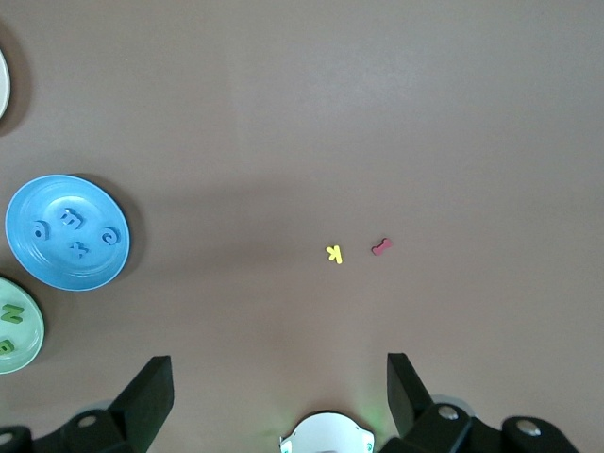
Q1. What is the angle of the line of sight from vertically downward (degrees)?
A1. 16

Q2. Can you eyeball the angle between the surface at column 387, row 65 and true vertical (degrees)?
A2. 90

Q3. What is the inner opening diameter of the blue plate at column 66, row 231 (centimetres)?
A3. 18.4

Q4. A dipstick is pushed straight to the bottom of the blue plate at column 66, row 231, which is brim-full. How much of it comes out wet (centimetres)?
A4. 1.7

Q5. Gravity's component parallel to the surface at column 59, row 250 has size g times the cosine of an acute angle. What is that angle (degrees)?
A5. 87

